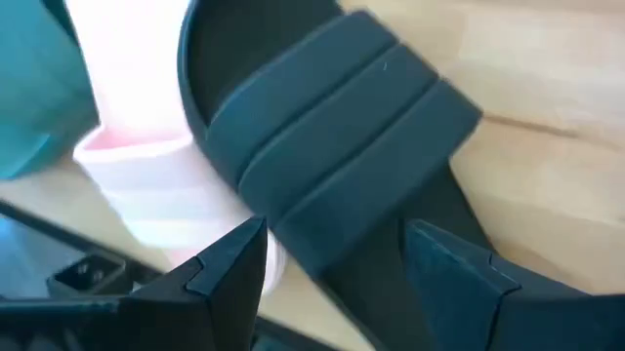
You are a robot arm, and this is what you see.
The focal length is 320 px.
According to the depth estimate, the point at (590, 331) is 1.7 inches from the camera.
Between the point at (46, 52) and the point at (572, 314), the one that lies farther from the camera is the point at (46, 52).
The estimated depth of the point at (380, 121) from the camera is 4.7 inches.
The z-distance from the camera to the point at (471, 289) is 2.7 inches.
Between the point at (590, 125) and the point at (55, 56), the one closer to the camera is the point at (590, 125).
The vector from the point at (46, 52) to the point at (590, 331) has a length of 11.2 inches.
